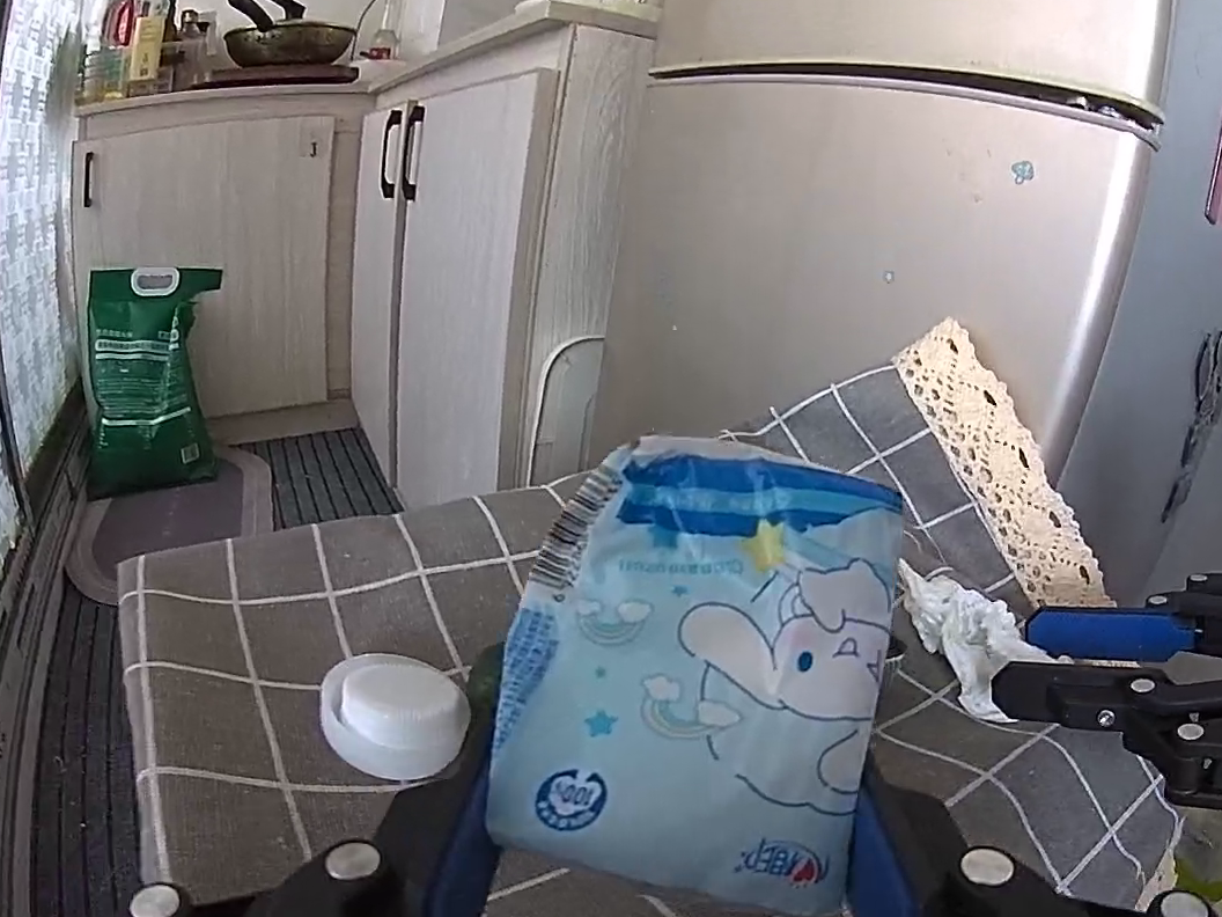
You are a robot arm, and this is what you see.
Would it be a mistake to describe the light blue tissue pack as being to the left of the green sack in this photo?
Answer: yes
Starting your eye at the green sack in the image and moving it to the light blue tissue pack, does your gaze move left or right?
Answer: right
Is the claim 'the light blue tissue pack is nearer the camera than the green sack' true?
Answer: yes
